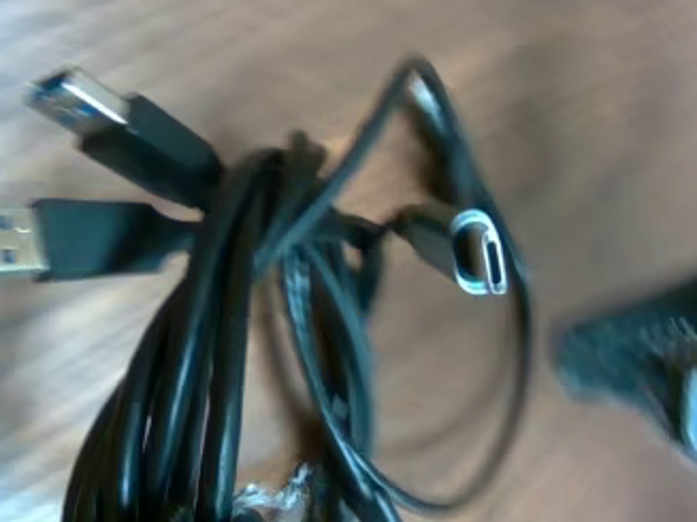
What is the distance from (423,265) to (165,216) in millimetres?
104

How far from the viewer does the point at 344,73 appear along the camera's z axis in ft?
0.689

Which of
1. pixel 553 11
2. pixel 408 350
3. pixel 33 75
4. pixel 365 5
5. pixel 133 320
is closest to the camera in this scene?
pixel 33 75

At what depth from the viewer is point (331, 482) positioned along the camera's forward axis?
0.218 m

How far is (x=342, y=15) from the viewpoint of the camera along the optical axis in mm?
207

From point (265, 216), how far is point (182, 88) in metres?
0.073

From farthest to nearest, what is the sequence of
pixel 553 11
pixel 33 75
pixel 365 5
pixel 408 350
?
pixel 553 11
pixel 408 350
pixel 365 5
pixel 33 75

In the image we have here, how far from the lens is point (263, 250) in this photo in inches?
4.52

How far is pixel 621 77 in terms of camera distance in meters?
0.310

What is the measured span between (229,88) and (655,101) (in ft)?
0.722

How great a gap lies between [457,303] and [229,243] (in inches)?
6.32

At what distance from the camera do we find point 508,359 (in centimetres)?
28.5

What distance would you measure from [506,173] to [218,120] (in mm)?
125

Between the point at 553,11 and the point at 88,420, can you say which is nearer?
the point at 88,420

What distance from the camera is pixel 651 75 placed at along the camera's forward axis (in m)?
0.326

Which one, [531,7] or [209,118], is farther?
[531,7]

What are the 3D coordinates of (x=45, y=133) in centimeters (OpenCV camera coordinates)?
(-7.0, -3.0, 15.1)

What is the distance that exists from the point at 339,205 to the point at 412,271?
1.62 inches

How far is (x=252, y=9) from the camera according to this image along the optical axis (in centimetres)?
18.6

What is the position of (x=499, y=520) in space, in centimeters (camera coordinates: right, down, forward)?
(6.1, 10.8, 29.8)

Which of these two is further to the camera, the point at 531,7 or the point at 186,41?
the point at 531,7

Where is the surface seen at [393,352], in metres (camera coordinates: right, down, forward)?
(0.014, 0.031, 0.241)

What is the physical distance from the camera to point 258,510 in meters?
0.209
